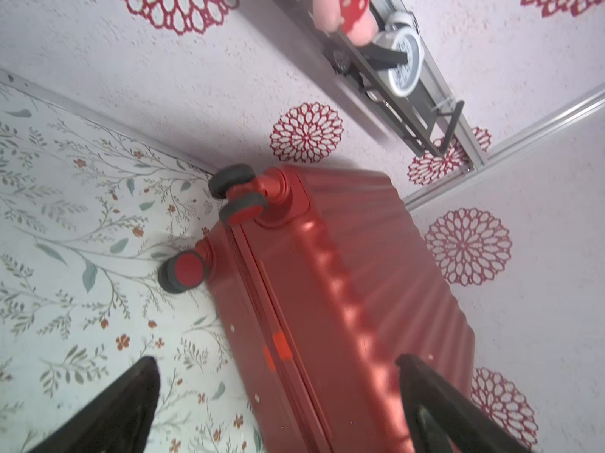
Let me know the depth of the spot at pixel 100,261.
323mm
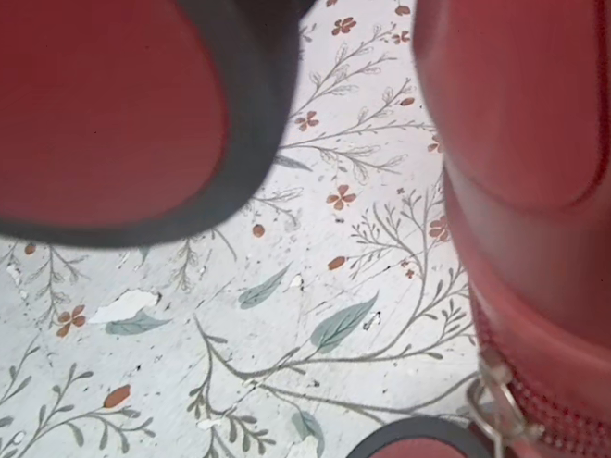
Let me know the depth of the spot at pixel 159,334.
312mm
